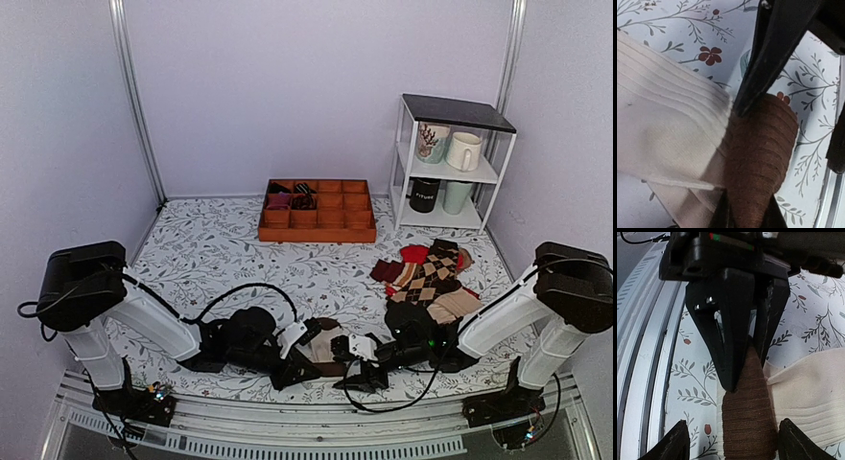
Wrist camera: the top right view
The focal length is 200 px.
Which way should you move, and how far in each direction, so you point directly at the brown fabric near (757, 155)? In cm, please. 0.4 centimetres right, then 2.8 centimetres up
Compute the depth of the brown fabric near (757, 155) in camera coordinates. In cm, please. 8.6 centimetres
